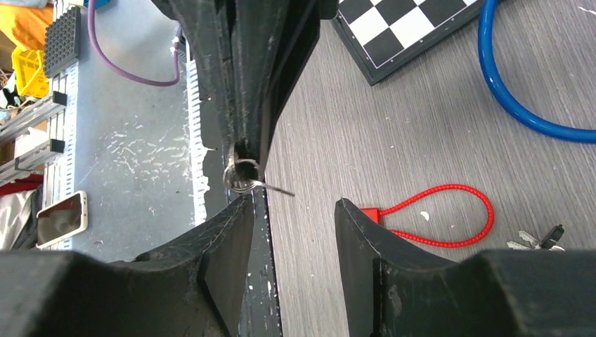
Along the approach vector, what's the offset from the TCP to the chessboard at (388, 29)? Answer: About 26.2 cm
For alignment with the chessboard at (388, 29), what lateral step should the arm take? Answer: 10.4 cm to the right
